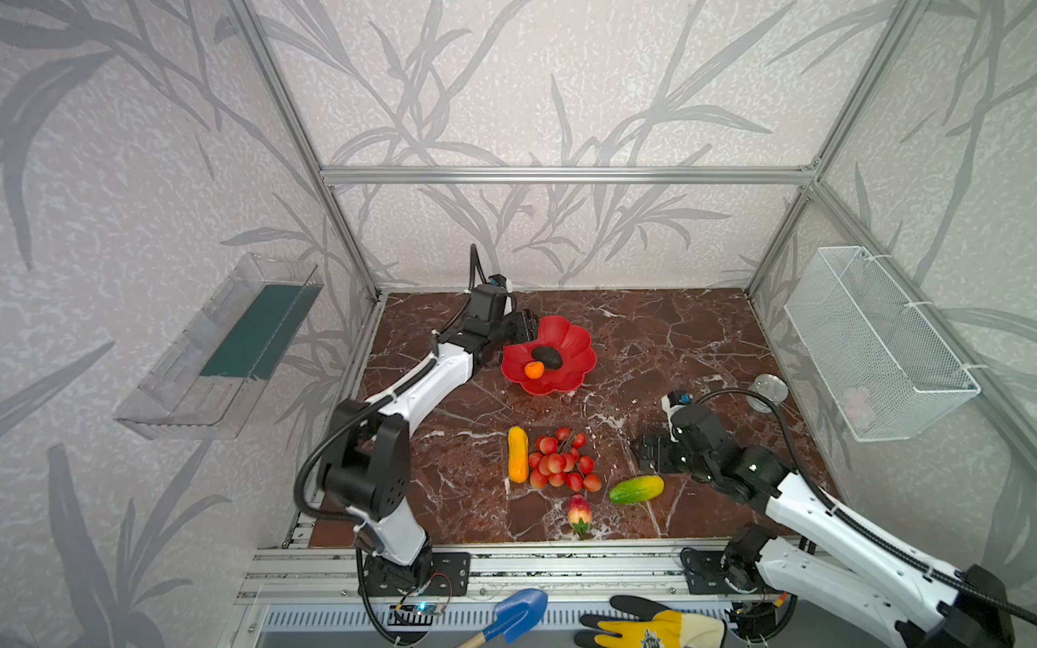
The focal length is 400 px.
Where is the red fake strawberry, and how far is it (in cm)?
(579, 513), 78.4 cm
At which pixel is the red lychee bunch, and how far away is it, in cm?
(558, 461), 81.6 cm
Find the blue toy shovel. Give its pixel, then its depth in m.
(518, 611), 0.716 m
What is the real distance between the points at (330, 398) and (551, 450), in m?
0.62
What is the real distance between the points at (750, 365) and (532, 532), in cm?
70.9
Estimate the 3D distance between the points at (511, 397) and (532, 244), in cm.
44.5
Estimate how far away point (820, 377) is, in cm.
81.1
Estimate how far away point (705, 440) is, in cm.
60.0
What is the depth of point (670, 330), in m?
1.15
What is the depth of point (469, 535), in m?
0.80
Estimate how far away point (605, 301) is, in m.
1.22
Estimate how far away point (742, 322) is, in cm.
116.9
